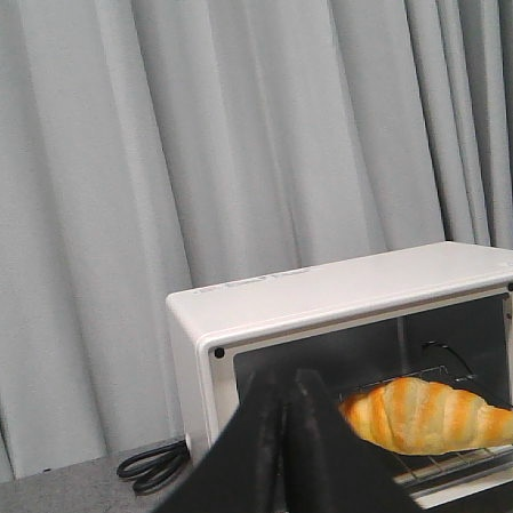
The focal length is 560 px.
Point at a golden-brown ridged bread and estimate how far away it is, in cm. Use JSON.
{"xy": [411, 416], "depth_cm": 45.3}
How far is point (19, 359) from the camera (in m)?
0.653
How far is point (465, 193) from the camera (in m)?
0.841
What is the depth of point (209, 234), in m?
0.737
